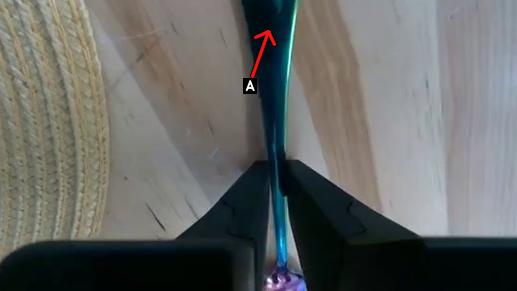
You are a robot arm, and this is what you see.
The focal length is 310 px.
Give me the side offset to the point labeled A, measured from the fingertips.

6 mm to the left

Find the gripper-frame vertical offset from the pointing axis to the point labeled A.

48 mm up

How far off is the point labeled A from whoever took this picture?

~83 mm

